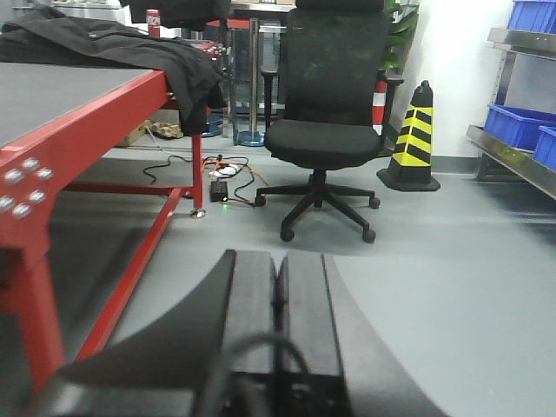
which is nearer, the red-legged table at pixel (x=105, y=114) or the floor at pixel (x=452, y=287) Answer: red-legged table
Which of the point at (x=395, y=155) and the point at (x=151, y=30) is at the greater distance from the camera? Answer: point at (x=395, y=155)
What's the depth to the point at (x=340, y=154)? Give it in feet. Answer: 5.4
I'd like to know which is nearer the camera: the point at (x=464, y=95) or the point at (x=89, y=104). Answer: point at (x=89, y=104)
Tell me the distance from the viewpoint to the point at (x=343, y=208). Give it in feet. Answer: 6.5
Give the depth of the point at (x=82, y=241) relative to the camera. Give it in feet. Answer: 5.8
